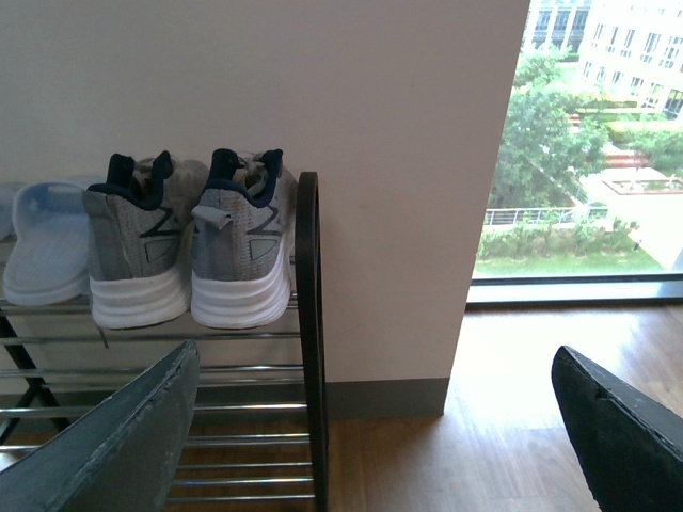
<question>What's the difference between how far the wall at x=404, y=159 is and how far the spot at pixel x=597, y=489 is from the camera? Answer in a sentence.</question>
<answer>The wall at x=404, y=159 is 44.9 centimeters farther back.</answer>
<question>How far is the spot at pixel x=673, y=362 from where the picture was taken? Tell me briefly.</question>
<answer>Estimated at 103.4 centimeters.</answer>
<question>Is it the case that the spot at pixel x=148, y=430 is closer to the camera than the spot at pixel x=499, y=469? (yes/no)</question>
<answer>yes</answer>
